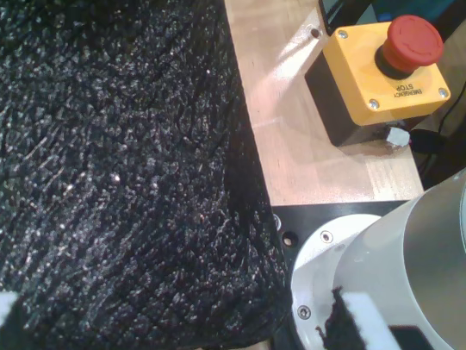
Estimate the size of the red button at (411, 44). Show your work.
Real size ≈ 3.6 cm
Edges: (388, 33), (439, 58)
Size in pixels = √((439 - 388)² + (58 - 33)²) = 57 px
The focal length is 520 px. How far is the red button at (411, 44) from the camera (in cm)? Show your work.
Depth = focal length × real size / size in pixels = 520 × 3.6 / 57 = 32.8 cm
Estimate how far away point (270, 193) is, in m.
0.376
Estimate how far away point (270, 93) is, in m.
0.414
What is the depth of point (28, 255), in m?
0.232
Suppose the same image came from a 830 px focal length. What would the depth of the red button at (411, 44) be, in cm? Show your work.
Depth = focal length × real size / size in pixels = 830 × 3.6 / 57 = 52.4 cm
